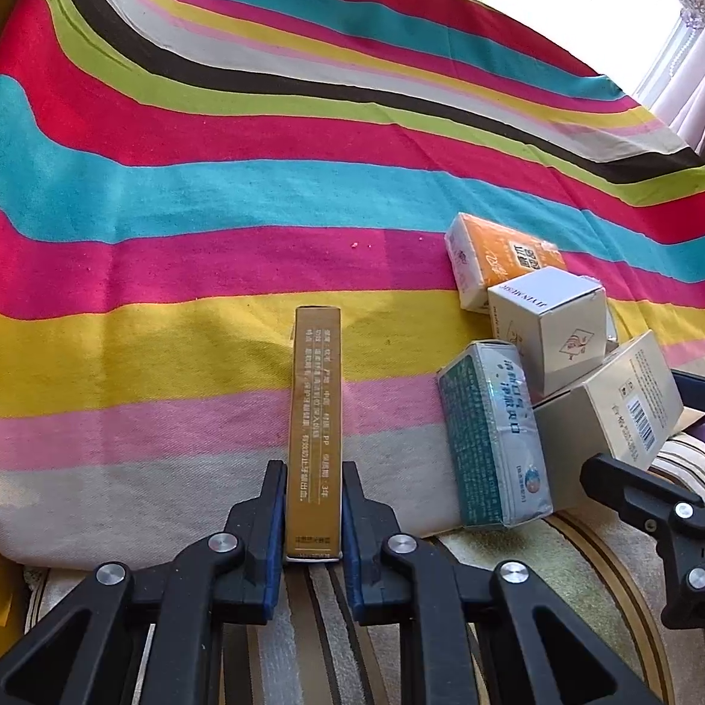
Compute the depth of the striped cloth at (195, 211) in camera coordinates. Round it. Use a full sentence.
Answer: The striped cloth at (195, 211) sits 7 inches from the camera.
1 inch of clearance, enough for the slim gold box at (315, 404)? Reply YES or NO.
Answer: YES
